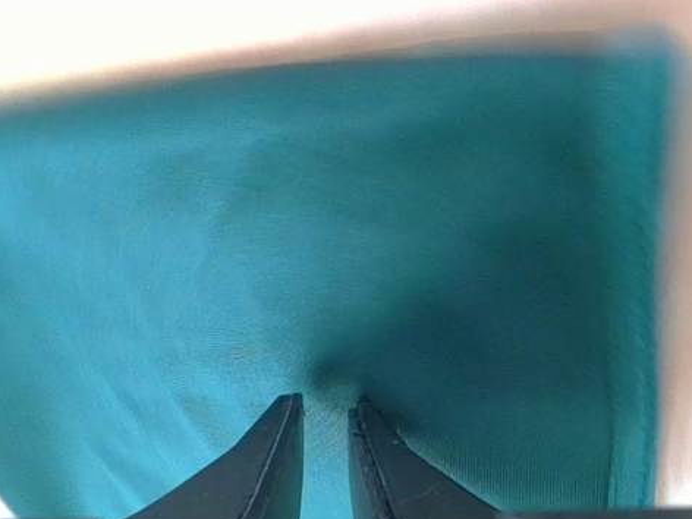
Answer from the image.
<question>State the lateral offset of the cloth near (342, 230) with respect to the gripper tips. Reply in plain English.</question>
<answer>Something like 0.3 cm right.</answer>
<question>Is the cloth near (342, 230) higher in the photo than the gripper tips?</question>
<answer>Yes.</answer>
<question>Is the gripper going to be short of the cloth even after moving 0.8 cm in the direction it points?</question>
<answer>yes</answer>
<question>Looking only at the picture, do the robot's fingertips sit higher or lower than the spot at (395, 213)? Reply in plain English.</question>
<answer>The robot's fingertips are lower in the picture.</answer>
